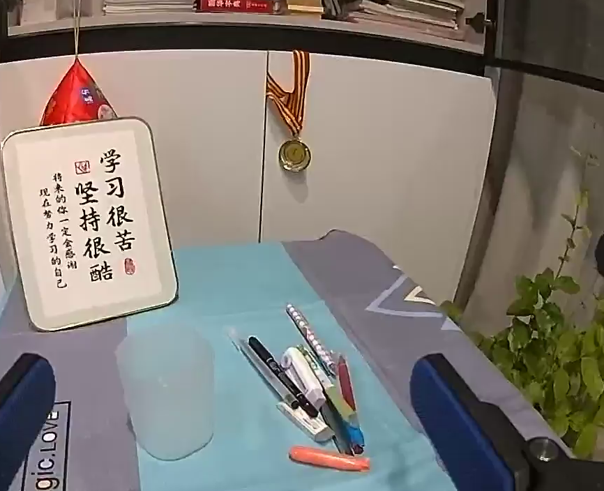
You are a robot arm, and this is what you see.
### How far does the point at column 104, row 414 lie from the point of view of this shot?
Options: 733 millimeters | 345 millimeters | 1554 millimeters | 163 millimeters
345 millimeters

### the depth at the point at column 277, row 141?
Options: 414 millimeters | 213 millimeters | 109 millimeters | 805 millimeters
805 millimeters

### Depth estimate for the point at column 77, row 61, please.
Options: 129 millimeters | 368 millimeters | 217 millimeters | 622 millimeters
622 millimeters

### Camera-to-point at column 433, row 488 range?
Options: 464 millimeters | 312 millimeters | 1025 millimeters | 690 millimeters
312 millimeters

### Could you tell me how far apart the point at column 433, row 488 and the point at column 277, row 141 really are?
Options: 1026 millimeters | 659 millimeters | 2482 millimeters | 1596 millimeters
659 millimeters

### How far does the camera sit from the point at column 358, row 150?
Options: 856 millimeters | 1363 millimeters
856 millimeters

